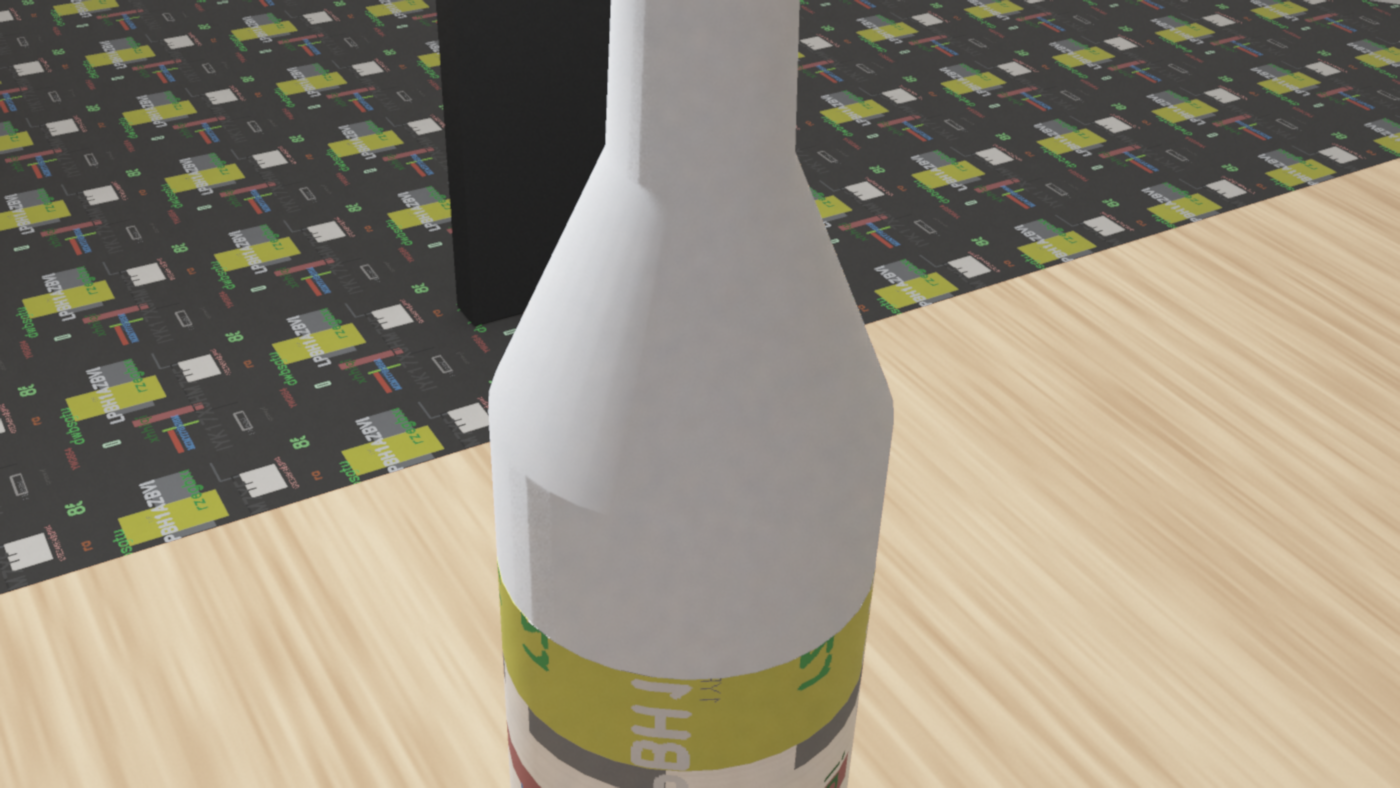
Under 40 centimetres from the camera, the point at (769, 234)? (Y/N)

Y

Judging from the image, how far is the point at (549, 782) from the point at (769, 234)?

about 12.8 centimetres

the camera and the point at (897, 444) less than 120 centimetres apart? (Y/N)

Y

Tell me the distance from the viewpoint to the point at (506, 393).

about 27.9 centimetres

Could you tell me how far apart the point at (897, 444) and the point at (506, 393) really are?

about 33.1 centimetres

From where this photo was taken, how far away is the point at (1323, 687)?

about 49.3 centimetres

